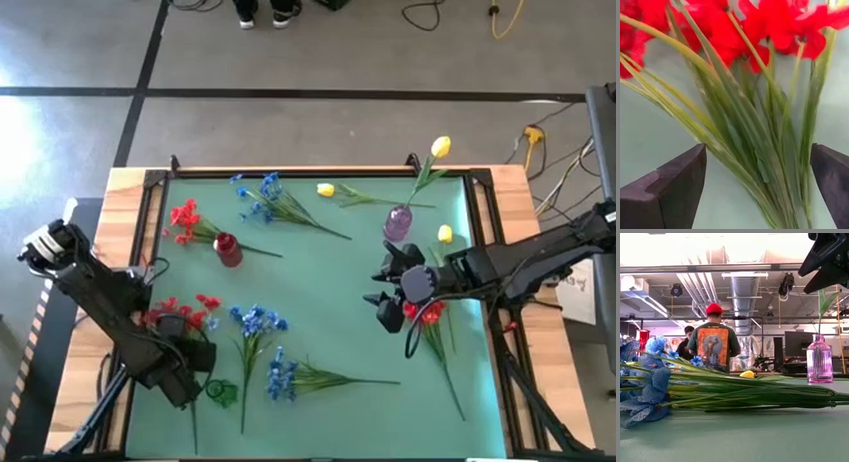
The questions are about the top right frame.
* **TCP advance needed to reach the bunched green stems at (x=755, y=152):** 0.014 m
